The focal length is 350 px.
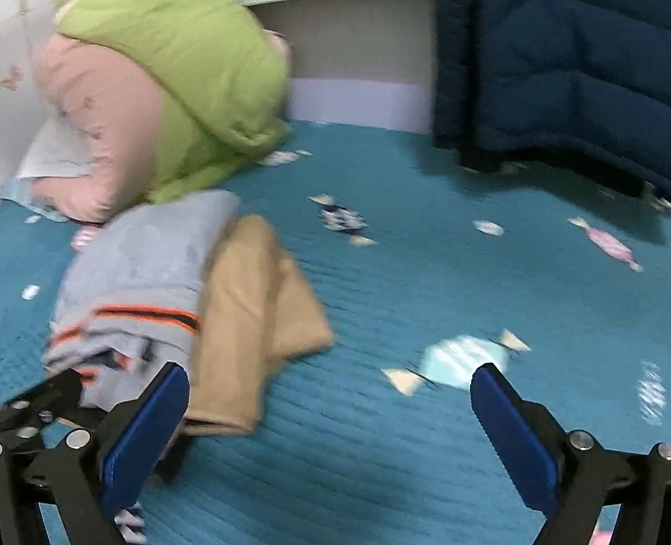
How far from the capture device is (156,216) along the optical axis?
0.369 metres

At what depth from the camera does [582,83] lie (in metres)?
0.419

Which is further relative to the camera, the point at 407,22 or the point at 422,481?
the point at 407,22

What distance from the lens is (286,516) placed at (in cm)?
25.8

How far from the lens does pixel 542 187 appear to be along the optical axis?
0.669 metres

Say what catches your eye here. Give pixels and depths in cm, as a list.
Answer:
- sweater [150, 267]: 30.2 cm

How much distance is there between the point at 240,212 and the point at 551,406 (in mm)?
589

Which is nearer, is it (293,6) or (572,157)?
(572,157)

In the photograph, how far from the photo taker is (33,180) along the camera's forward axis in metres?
0.630

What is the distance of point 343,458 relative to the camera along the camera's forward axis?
302 millimetres

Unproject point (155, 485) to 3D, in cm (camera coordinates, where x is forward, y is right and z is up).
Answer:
(27.0, -17.7, -21.2)

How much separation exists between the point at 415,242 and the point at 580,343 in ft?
0.969

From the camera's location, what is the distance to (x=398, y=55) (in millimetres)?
772

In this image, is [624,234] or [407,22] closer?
[624,234]

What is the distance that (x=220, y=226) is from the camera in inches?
14.05

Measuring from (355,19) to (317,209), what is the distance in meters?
0.553

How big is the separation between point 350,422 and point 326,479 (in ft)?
0.213

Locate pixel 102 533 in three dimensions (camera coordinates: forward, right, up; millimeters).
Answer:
(39, -41, -47)
